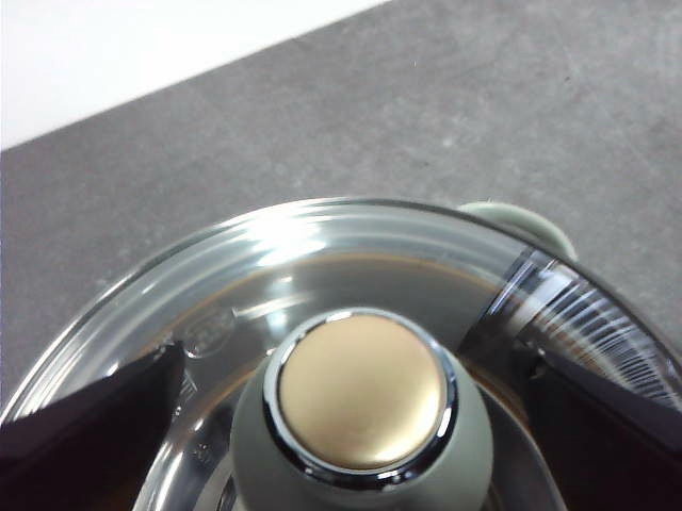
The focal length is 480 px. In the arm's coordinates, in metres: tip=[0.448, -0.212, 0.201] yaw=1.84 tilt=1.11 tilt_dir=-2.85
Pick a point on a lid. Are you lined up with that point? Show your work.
Lid: at (232, 287)
Going straight down, the gripper lands at: (348, 353)
Offset right in the picture ≈ -0.052 m
Offset up in the picture ≈ 0.062 m
Picture right, in the arm's axes = (cos(yaw), sin(yaw)) = (cos(1.84), sin(1.84)) = (-0.266, 0.964)
Picture up, in the arm's axes = (-sin(yaw), cos(yaw)) = (-0.964, -0.266)
Move = offset right · picture right + offset up · picture up = -0.052 · (-0.266, 0.964) + 0.062 · (-0.964, -0.266) = (-0.046, -0.067) m
Target = tip + move = (0.448, -0.212) + (-0.046, -0.067) = (0.402, -0.279) m
Length of the move = √((-0.046)² + (-0.067)²) = 0.081 m
Lined up (within 0.02 m)? 0.081 ≥ 0.02, so no
